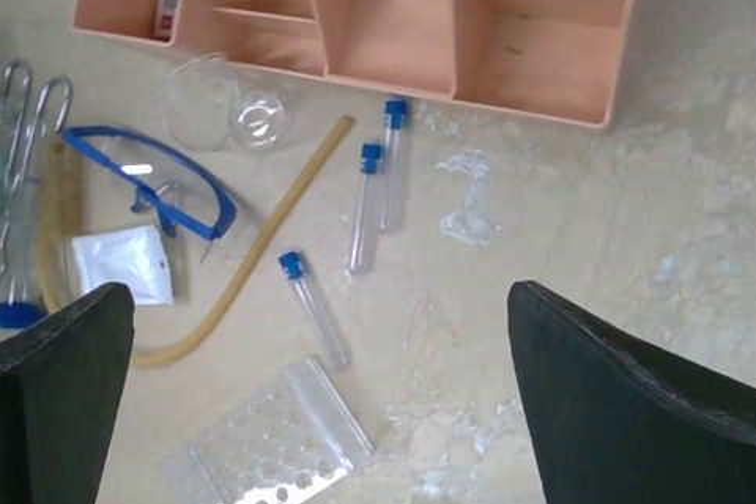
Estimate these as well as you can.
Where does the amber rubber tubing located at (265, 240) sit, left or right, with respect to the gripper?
Left
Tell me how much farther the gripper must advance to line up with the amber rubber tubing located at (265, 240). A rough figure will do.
About 21 cm
